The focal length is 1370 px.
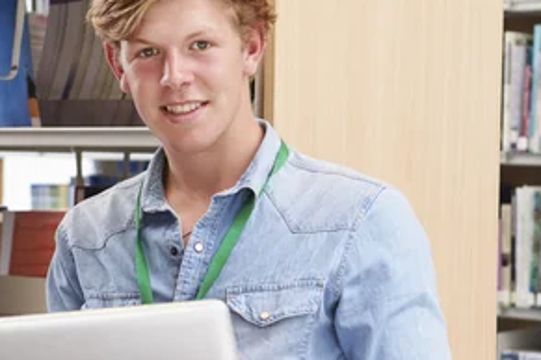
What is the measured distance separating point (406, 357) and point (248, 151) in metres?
0.30

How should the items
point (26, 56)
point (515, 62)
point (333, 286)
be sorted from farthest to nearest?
point (515, 62)
point (26, 56)
point (333, 286)

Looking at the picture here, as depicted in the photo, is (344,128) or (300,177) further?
(344,128)

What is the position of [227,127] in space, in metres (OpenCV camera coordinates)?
(-0.04, -0.05, 1.39)

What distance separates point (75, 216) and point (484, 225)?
106cm

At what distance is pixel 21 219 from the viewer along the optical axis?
2913mm

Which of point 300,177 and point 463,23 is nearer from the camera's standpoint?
point 300,177

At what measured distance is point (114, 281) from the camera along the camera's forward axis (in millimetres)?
1466

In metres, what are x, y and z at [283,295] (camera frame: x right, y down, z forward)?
(0.01, 0.12, 1.36)

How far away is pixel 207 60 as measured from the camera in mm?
1360

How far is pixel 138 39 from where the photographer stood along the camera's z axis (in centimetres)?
136

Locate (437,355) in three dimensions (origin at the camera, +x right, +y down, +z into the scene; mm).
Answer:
(159, 167, 1297)

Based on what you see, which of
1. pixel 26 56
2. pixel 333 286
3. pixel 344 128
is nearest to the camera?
pixel 333 286

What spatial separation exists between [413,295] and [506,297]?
2.50 m

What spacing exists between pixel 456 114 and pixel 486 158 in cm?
11

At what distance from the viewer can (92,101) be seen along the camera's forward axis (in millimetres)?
2322

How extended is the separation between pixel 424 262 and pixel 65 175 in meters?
4.77

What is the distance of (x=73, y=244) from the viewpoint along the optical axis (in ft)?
4.94

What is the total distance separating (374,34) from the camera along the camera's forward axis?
7.24ft

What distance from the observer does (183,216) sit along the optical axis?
145cm

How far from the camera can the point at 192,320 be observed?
3.49 ft

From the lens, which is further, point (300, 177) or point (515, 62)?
point (515, 62)

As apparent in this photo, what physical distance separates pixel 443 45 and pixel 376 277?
1.08 metres
